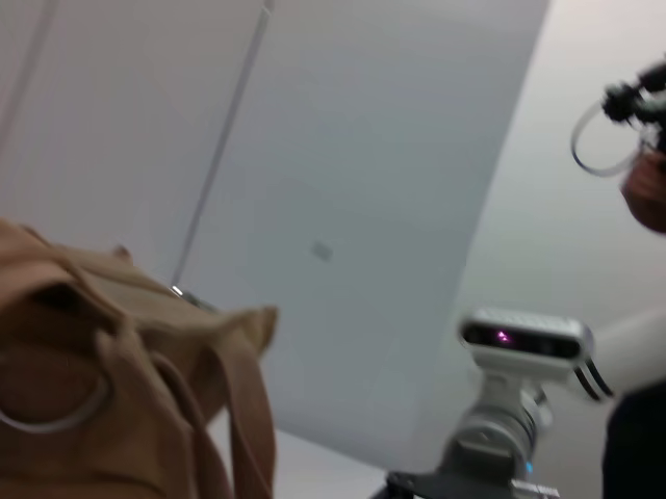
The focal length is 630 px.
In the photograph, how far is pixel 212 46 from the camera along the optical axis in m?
0.802

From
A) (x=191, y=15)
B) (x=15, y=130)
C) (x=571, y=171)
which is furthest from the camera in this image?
(x=571, y=171)

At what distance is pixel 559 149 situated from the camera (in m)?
1.148

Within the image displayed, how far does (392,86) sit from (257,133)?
0.198 m

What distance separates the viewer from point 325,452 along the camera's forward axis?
0.918 m

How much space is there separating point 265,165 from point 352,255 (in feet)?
0.575

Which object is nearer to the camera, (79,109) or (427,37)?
(79,109)

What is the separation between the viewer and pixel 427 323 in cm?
89.6

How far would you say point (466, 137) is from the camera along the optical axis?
34.86 inches

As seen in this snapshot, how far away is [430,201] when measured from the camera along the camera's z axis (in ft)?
2.930

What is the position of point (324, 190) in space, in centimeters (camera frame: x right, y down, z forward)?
(-0.3, -8.7, 89.2)

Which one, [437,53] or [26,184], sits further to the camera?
[437,53]

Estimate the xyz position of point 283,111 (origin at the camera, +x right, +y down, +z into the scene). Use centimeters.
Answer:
(-5.9, -19.6, 88.5)

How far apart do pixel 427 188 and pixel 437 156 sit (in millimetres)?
47

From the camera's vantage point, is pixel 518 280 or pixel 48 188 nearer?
pixel 48 188

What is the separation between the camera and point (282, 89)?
88.3 centimetres

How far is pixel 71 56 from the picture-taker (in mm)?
591

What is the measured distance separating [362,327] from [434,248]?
0.152 metres

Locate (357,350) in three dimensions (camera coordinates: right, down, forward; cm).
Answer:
(4.5, 14.1, 90.2)

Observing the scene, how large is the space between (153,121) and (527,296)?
2.436 ft

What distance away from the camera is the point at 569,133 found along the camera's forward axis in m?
1.144

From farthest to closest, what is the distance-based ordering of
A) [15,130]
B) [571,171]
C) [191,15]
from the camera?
1. [571,171]
2. [191,15]
3. [15,130]

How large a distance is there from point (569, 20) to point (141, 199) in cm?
82.4
